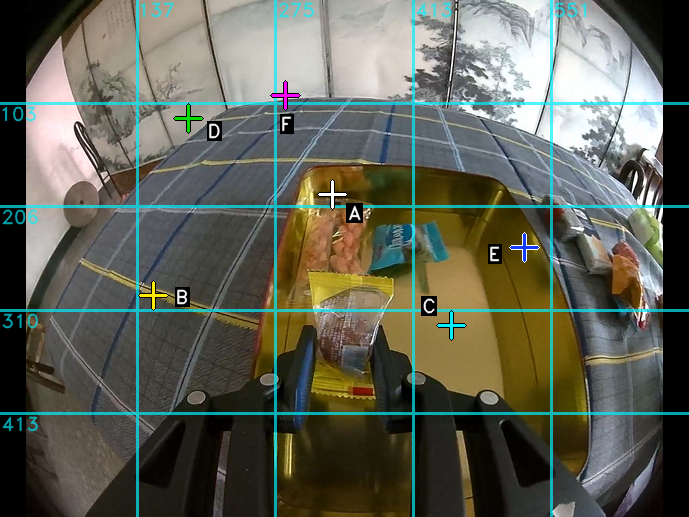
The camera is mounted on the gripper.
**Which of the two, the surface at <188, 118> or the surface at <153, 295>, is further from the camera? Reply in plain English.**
The surface at <188, 118> is farther.

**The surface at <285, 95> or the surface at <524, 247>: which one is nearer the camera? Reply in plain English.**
The nearer one is the surface at <524, 247>.

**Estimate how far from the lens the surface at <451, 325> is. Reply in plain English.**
The surface at <451, 325> sits about 157 mm away.

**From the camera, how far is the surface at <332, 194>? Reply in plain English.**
207 mm from the camera.

